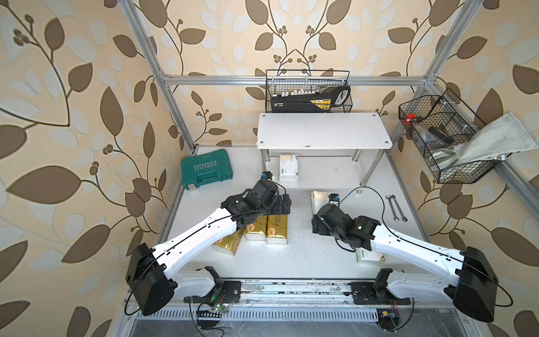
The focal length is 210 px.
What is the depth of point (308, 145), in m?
0.754
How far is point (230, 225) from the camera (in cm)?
50.3
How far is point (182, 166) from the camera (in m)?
1.082
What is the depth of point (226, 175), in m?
1.046
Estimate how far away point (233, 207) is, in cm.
53.8
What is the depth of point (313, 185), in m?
0.987
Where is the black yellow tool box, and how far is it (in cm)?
(319, 100), 82.4 cm
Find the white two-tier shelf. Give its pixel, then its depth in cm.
(325, 130), 80.5 cm
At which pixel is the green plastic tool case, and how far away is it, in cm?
(214, 166), 106.9 cm
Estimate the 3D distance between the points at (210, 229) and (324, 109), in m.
0.649
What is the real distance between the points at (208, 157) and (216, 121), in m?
0.204
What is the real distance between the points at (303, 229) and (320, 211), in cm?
29.5
